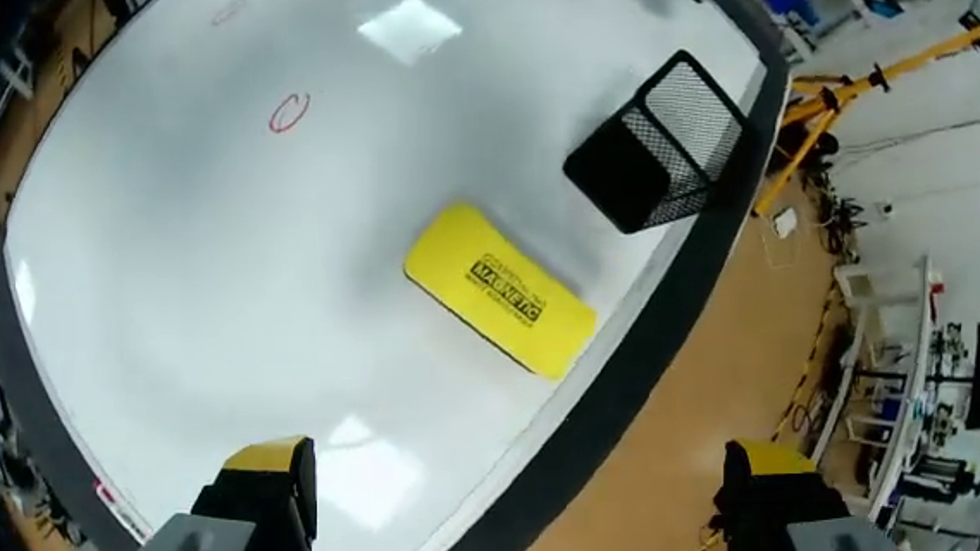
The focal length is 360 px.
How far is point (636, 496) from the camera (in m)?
1.161
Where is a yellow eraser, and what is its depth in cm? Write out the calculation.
Position in the image: (464, 262)
Edges: (425, 229), (577, 351)
Size in pixels = sqrt((577 - 425)^2 + (351 - 229)^2) = 195 px
Physical size ≈ 11.0 cm
Distance = focal length * physical size / size in pixels = 360 * 11.0 / 195 = 20.3 cm
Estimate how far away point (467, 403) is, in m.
0.213
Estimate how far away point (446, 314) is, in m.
0.213
